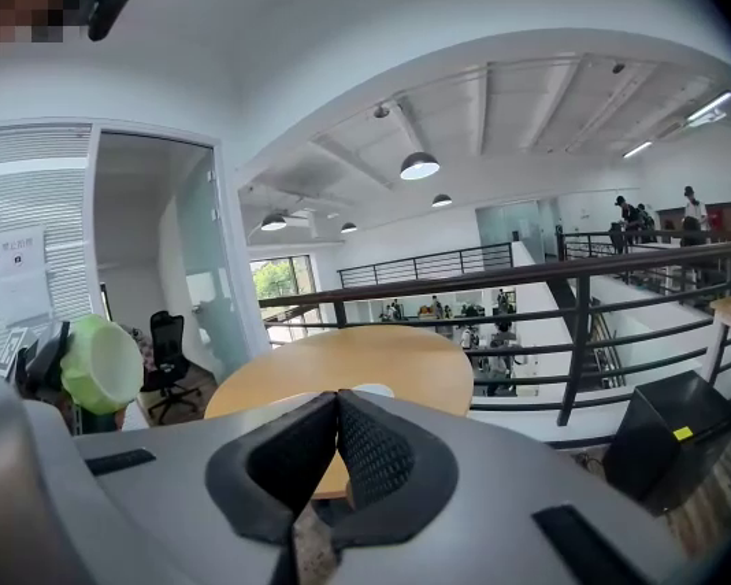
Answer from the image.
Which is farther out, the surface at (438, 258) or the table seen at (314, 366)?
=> surface at (438, 258)
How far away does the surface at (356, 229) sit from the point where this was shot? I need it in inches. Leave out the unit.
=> 281.5
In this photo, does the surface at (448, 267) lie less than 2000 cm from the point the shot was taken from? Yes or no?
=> Yes
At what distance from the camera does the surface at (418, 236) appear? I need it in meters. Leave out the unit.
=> 6.996
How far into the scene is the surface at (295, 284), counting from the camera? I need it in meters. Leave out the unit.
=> 6.686
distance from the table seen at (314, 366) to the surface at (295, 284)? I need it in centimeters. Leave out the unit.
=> 626.6
